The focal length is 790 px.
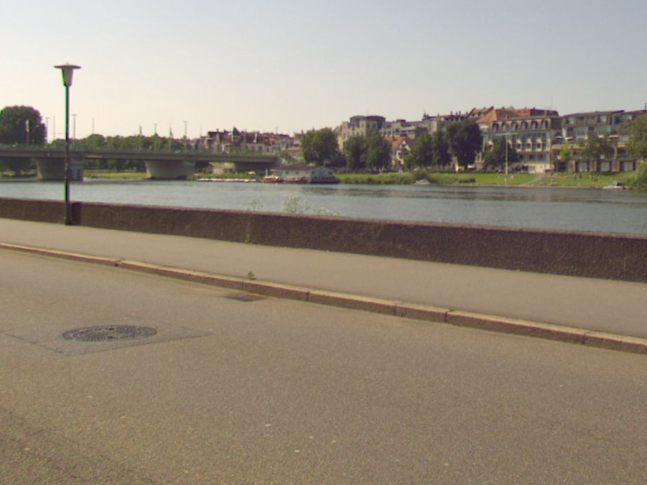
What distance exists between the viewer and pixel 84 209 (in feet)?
65.8

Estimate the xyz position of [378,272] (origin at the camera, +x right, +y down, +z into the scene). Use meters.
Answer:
(0.79, 0.40, 11.28)

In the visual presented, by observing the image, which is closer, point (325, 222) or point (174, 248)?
point (325, 222)

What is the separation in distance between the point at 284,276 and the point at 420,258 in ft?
7.47

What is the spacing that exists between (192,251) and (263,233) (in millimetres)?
1343

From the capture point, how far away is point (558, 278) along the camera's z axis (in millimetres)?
10381

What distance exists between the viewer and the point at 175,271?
11.9 m

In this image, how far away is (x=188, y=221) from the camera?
1674 centimetres

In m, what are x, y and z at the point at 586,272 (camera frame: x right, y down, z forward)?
(3.44, 0.39, 10.09)

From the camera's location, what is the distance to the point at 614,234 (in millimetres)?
10140

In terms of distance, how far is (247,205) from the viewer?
16.9 meters

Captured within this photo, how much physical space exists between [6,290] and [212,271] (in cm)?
266

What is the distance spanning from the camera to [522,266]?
35.5 ft

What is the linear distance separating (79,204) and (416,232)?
456 inches

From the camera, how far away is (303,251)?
14081mm

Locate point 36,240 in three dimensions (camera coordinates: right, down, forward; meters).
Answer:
(-6.08, -0.10, 17.59)

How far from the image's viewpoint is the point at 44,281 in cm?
1158

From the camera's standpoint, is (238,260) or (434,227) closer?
(434,227)

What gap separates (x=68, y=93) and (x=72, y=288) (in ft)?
36.1

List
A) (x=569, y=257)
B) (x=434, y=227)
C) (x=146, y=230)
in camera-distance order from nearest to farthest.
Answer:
(x=569, y=257), (x=434, y=227), (x=146, y=230)

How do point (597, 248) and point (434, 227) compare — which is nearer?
point (597, 248)

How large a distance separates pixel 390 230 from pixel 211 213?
4908mm

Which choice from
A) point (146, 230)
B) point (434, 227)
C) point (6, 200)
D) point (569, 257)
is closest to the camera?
point (569, 257)
